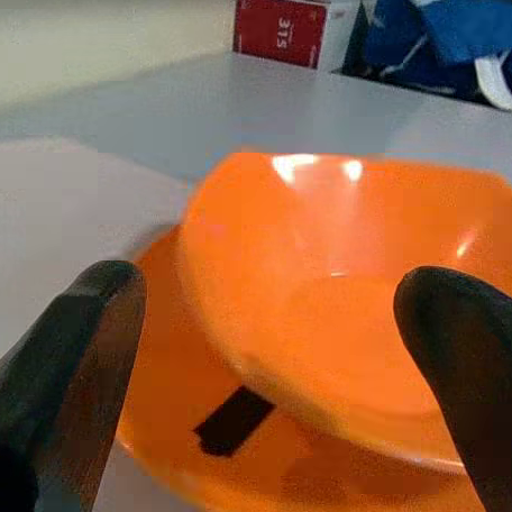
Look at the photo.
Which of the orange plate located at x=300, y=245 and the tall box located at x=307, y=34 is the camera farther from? The tall box
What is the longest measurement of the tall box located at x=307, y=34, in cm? Around 19.5 cm
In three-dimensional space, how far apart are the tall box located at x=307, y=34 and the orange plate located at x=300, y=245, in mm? Around 573 mm
